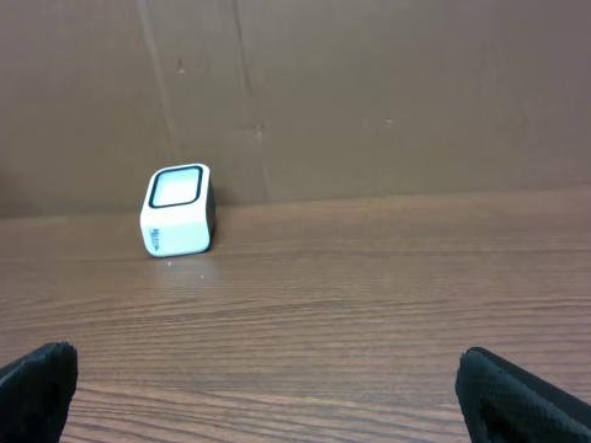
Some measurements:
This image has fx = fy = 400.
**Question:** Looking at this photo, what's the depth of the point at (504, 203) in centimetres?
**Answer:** 54.9 centimetres

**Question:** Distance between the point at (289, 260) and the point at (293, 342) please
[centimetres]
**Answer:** 14.1 centimetres

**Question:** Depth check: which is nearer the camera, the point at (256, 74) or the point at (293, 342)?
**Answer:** the point at (293, 342)

